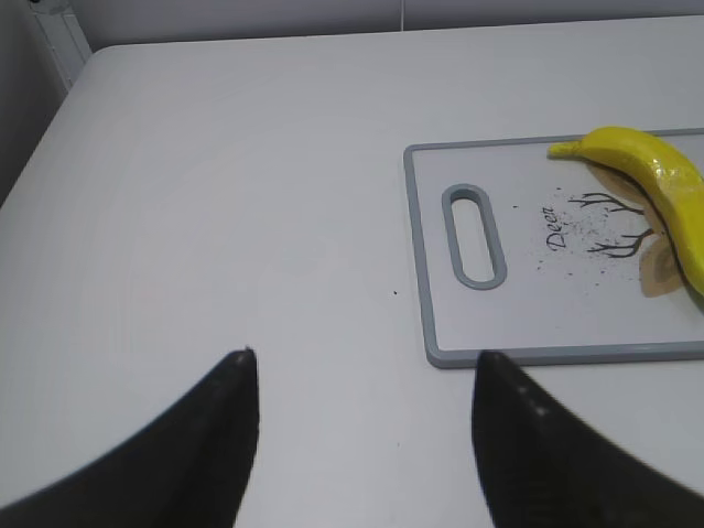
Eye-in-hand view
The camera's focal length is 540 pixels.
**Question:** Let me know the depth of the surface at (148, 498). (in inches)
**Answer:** 3.2 in

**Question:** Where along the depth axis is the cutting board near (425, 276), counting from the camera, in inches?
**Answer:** 16.1 in

